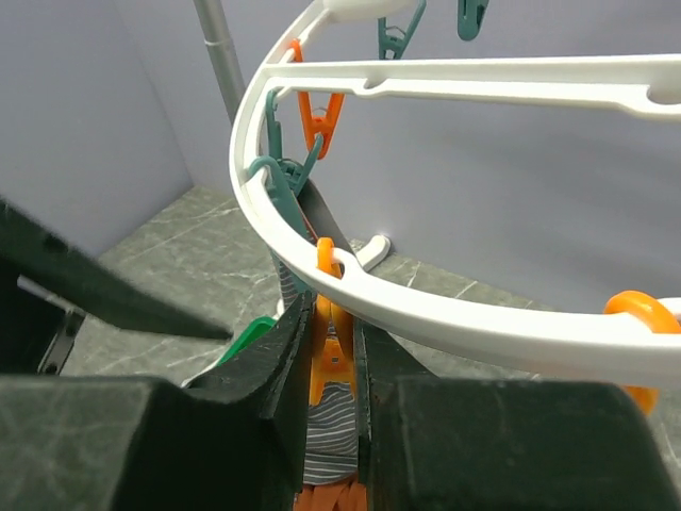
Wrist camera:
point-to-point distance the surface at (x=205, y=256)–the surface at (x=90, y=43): 397 mm
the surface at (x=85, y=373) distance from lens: 593 mm
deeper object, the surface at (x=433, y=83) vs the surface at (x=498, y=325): the surface at (x=433, y=83)
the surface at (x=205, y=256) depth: 742 mm
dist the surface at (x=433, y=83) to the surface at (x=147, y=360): 588 mm
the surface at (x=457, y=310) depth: 101 mm
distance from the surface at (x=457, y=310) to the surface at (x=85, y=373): 655 mm
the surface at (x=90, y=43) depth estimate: 684 mm
